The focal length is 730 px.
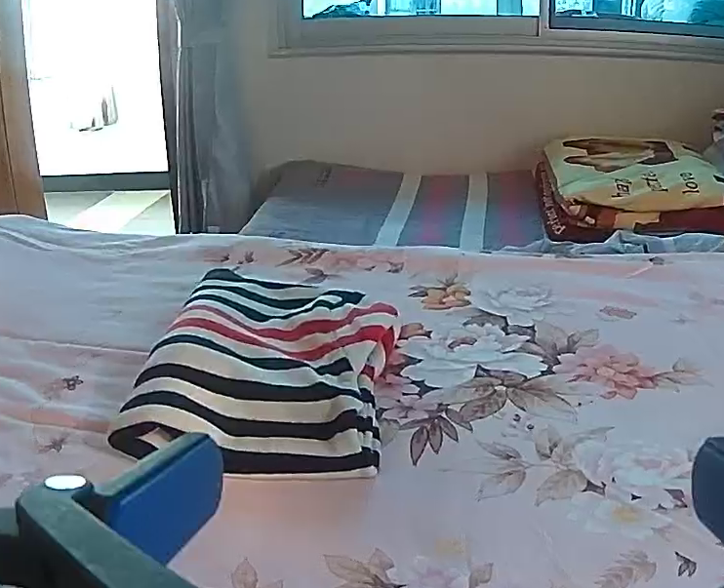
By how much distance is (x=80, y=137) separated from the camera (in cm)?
384.5

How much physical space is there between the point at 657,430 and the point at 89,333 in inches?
23.34

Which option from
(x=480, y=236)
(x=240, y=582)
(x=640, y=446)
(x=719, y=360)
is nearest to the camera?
(x=240, y=582)

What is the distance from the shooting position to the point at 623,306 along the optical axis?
0.770 metres

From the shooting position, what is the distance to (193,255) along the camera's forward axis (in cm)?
95.3

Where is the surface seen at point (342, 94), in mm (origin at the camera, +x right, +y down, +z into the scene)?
(-71, -643, 2293)

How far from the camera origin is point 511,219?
73.36 inches

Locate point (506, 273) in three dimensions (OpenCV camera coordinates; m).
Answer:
(0.173, -0.025, 0.862)

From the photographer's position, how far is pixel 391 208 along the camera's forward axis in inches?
78.86

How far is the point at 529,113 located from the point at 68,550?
2.289 metres

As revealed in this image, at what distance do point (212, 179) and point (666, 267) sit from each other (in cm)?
174.4

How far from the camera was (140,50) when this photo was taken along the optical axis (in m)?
3.583

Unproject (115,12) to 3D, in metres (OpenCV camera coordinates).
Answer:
(-1.345, -1.463, 3.502)

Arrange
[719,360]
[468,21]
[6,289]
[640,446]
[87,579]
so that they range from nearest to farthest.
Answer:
[87,579] < [640,446] < [719,360] < [6,289] < [468,21]

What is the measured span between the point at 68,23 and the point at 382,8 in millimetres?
2085

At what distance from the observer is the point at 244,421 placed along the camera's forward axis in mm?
569

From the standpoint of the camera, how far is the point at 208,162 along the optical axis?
7.577 feet

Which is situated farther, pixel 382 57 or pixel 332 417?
pixel 382 57

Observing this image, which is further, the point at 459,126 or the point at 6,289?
the point at 459,126

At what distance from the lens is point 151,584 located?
0.229 feet

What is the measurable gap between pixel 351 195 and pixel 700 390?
157.8 centimetres

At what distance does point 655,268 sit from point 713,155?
1327 mm

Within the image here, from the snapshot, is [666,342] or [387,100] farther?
[387,100]
